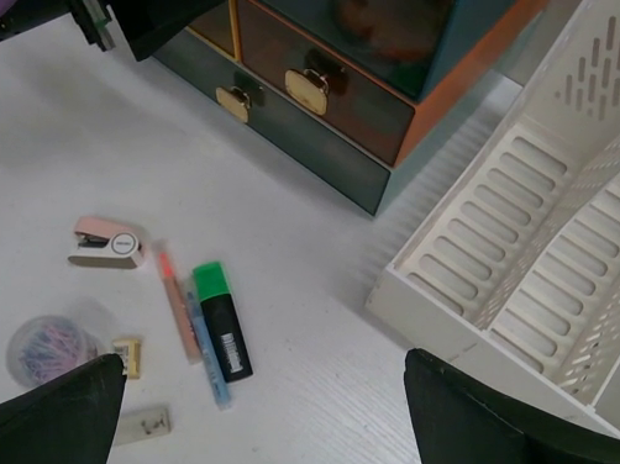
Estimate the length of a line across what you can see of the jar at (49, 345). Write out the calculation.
True size ≈ 6.2 cm
Edge pixels: (8, 367), (83, 328)
Size in the image = √((83 - 8)² + (367 - 328)²) = 85 px
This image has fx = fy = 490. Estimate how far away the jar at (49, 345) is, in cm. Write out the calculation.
Depth = focal length × true size / size in the image = 490 × 6.2 / 85 = 35.7 cm
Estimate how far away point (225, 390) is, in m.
0.399
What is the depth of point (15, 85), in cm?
51.0
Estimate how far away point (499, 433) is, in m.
0.084
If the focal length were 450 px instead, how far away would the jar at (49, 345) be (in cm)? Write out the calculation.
Depth = focal length × true size / size in the image = 450 × 6.2 / 85 = 32.8 cm
